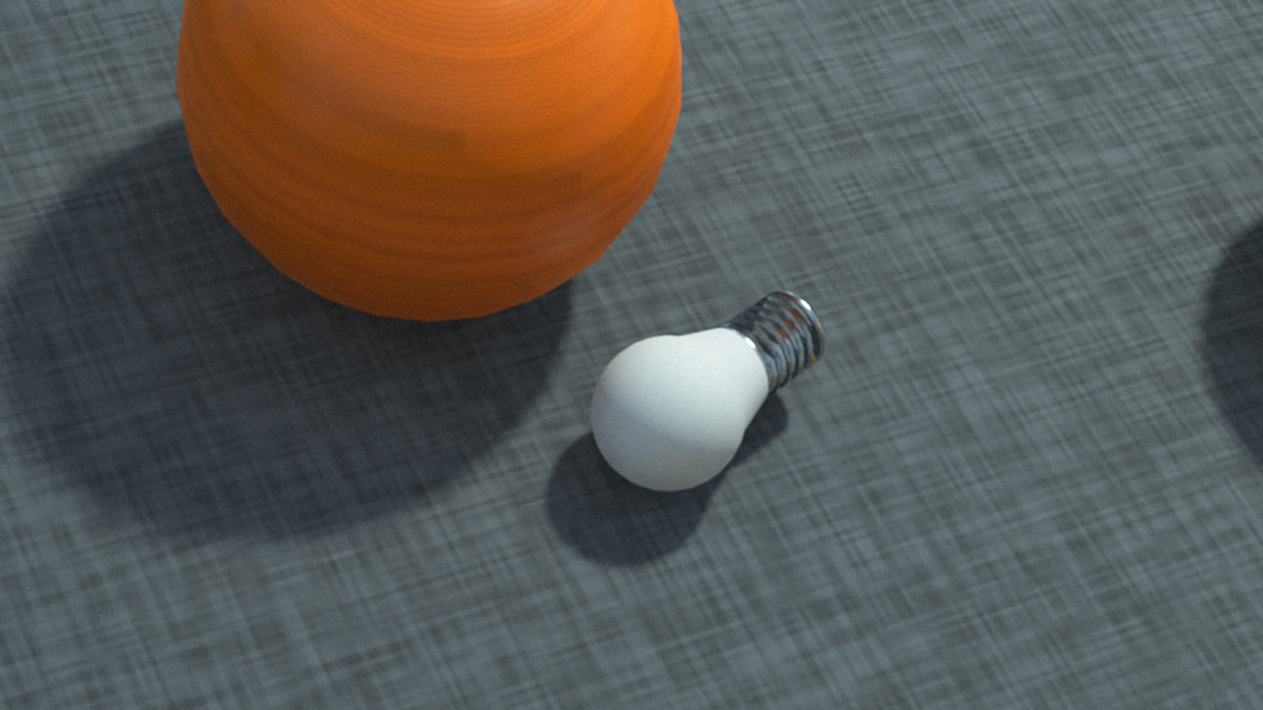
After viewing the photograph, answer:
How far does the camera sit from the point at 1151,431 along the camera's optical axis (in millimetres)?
504

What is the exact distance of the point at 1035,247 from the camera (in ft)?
1.72

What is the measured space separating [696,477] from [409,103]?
7.6 centimetres

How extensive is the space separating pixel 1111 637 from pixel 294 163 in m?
0.15

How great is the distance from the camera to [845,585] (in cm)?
47.4

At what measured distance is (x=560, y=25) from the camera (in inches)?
17.47

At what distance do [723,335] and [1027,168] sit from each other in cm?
8.8

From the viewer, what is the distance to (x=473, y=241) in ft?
1.47

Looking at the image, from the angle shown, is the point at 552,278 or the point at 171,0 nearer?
the point at 552,278

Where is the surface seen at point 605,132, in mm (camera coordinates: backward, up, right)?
(-450, 33, -4)

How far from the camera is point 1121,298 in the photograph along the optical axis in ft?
1.71

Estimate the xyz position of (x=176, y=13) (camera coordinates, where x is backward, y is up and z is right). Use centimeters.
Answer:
(-52.4, 5.9, -7.9)

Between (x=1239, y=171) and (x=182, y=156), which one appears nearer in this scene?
(x=182, y=156)

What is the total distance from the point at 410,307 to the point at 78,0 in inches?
3.95

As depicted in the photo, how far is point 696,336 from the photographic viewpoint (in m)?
0.47

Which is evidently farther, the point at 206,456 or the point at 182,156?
the point at 182,156

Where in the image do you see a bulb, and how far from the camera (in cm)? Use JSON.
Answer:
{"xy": [699, 391], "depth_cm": 46.2}

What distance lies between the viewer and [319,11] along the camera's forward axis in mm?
440
